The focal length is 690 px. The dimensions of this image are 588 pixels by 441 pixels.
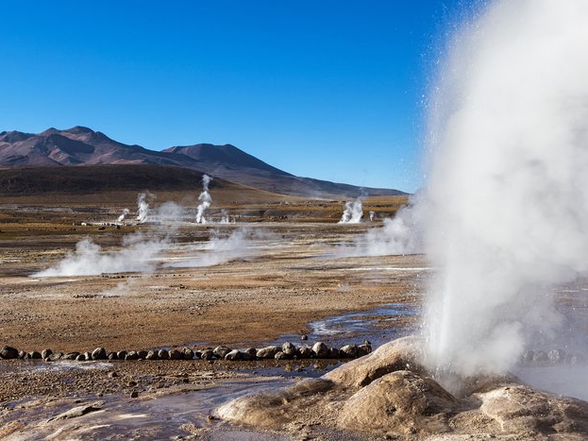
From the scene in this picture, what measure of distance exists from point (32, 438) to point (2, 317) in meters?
13.2

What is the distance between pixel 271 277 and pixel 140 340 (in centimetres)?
1461

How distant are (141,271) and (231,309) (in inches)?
582

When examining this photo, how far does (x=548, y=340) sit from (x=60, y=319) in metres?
13.7

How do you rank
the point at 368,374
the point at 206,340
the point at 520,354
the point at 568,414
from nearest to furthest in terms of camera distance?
the point at 568,414 → the point at 368,374 → the point at 520,354 → the point at 206,340

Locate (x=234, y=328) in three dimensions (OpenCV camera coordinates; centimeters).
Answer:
(-164, 297, 1876)

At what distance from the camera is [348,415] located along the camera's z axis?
9384mm

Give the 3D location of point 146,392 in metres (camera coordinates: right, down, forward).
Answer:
(-2.58, 3.02, 11.93)

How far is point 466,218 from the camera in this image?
1243 centimetres

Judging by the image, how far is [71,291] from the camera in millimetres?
27455

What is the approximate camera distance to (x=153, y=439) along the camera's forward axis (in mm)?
8857

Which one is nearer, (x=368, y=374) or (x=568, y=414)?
(x=568, y=414)

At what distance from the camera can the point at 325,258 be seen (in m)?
42.2

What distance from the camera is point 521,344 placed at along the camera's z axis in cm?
1297

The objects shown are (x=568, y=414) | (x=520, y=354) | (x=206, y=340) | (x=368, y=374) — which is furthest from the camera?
(x=206, y=340)

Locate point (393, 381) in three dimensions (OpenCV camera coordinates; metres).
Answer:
(1.39, 2.27, 9.67)

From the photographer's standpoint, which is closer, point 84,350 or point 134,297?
point 84,350

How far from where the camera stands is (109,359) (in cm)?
1516

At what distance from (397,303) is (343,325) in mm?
4669

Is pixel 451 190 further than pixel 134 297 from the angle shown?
No

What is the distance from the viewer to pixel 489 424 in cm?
891

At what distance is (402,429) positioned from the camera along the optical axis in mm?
8918

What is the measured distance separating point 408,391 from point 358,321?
35.4 ft
